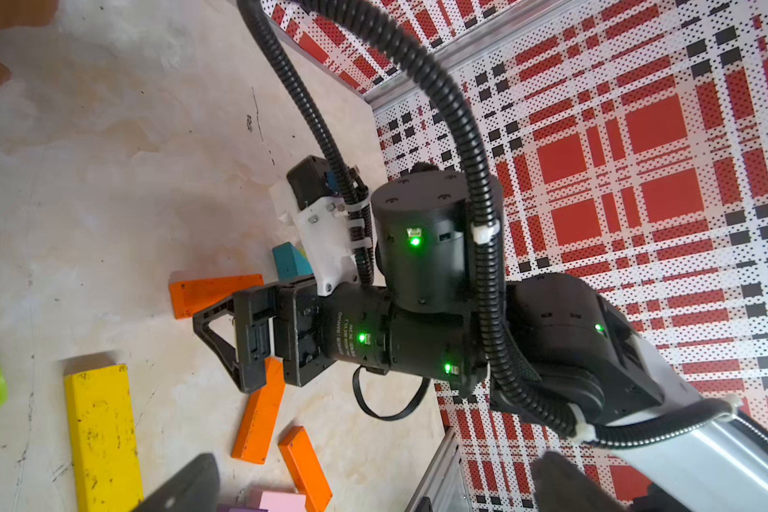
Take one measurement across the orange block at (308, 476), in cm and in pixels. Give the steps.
True span ≈ 9.4 cm
Edge pixels: (288, 430), (324, 511)
Span in pixels = sqrt((324 - 288)^2 + (511 - 430)^2) = 89 px
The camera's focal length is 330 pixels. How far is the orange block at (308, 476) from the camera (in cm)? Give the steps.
Depth = focal length * true span / span in pixels = 330 * 9.4 / 89 = 34.9 cm
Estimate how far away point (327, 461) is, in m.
0.387
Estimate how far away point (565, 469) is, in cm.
8.2
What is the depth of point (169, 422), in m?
0.250
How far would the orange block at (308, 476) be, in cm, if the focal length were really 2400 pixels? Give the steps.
Depth = focal length * true span / span in pixels = 2400 * 9.4 / 89 = 253.5 cm
